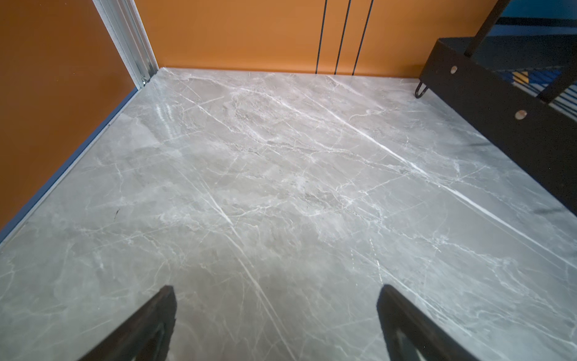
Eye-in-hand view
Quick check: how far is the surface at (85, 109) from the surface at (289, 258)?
~0.343 meters
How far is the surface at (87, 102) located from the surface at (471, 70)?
Looks like 0.496 meters.
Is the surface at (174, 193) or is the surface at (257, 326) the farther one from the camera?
The surface at (174, 193) is further.
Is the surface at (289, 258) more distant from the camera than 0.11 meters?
yes
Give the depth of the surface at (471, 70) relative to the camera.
I'd estimate 0.243 meters.
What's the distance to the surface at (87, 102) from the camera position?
0.282 meters.
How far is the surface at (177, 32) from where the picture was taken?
About 0.364 meters from the camera.
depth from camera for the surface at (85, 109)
I'd estimate 0.278 meters.
